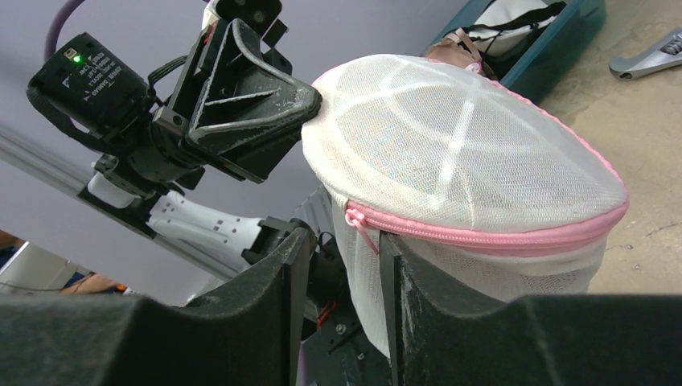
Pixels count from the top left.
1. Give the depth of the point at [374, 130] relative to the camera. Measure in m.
0.157 metres
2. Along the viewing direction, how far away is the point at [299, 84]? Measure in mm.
181 millimetres
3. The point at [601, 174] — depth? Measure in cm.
14.3 centimetres
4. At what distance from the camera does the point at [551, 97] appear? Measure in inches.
18.1 inches
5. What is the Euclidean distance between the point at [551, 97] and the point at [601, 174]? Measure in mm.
379 millimetres
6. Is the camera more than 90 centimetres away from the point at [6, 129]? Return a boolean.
false
